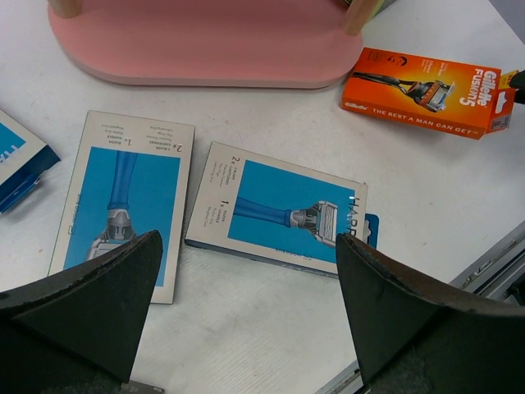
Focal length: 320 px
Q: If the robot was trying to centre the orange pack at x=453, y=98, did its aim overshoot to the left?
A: yes
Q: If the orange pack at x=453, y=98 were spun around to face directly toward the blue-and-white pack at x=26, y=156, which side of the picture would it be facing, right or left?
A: left
